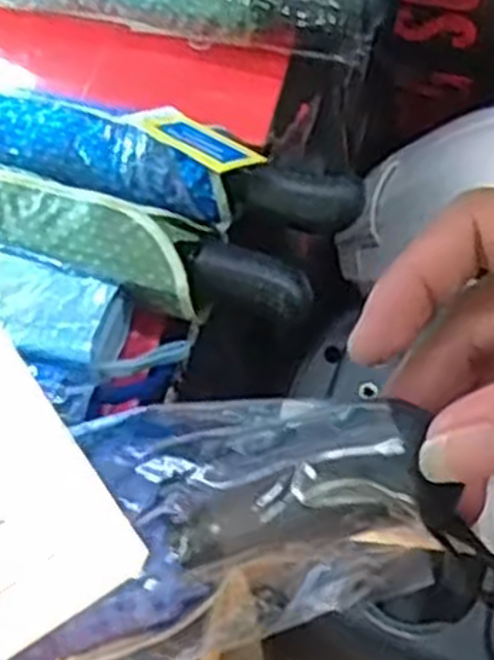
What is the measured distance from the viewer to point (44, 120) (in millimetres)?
579

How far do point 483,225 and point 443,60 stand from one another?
2.046ft

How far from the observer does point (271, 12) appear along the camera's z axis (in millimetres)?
584

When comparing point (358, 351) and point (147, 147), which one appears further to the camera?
point (147, 147)

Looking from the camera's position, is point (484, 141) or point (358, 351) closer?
point (358, 351)

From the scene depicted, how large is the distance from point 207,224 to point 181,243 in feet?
0.084

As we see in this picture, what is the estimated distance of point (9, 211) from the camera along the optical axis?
1.839ft

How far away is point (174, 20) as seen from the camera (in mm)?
609

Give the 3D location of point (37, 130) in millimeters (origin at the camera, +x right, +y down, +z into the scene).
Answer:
(-117, -112, 578)

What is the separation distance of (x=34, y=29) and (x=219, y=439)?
47.8cm

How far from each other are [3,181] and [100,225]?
0.200 feet

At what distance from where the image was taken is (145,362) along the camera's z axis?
1.842 ft

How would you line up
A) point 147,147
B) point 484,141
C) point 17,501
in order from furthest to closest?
point 484,141, point 147,147, point 17,501

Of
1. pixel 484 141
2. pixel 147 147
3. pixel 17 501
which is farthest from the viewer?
pixel 484 141

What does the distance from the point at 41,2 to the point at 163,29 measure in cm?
7.6

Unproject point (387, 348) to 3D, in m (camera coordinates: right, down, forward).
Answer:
(0.038, 0.005, 0.266)

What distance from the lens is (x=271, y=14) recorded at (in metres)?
0.586

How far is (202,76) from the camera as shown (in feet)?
2.106

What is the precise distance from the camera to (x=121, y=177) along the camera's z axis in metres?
0.568

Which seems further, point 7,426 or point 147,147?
point 147,147

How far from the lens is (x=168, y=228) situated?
0.561 meters

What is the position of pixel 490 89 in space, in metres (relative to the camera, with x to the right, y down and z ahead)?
(0.210, -0.208, 0.849)
